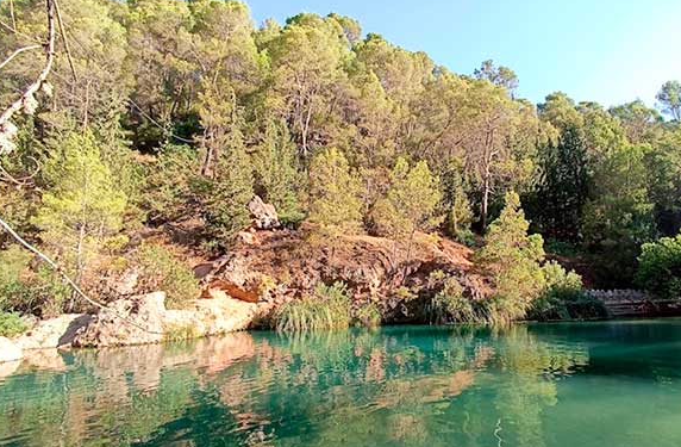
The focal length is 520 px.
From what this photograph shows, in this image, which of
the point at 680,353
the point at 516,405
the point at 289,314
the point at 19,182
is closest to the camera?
the point at 19,182

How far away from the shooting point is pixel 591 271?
27.6 m

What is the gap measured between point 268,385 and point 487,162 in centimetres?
2435

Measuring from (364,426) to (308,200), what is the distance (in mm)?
20051

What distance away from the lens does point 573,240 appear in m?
31.9

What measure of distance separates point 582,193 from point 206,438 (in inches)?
1216

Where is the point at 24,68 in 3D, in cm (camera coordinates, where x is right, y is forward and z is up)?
(-1207, 1993, 591)

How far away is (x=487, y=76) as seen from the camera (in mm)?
43904

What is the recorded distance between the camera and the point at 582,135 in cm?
3504

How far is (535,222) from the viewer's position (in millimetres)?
32114

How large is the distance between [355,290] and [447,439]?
52.2 feet

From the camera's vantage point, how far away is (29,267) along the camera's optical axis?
17707 mm

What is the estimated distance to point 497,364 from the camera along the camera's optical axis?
11076 mm

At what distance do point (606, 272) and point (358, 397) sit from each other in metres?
23.4

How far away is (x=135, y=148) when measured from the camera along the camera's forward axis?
106 feet

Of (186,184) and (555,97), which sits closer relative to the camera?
(186,184)

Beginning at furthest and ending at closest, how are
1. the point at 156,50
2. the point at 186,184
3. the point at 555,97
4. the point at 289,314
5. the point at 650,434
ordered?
1. the point at 555,97
2. the point at 156,50
3. the point at 186,184
4. the point at 289,314
5. the point at 650,434

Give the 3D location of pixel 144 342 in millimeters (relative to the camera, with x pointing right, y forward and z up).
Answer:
(-6047, 16034, -3679)

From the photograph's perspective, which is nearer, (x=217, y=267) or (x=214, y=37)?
(x=217, y=267)

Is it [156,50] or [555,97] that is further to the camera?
[555,97]

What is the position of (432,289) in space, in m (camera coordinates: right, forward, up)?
(3.83, 21.35, -2.71)

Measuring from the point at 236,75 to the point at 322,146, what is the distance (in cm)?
695

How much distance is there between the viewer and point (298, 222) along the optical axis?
998 inches
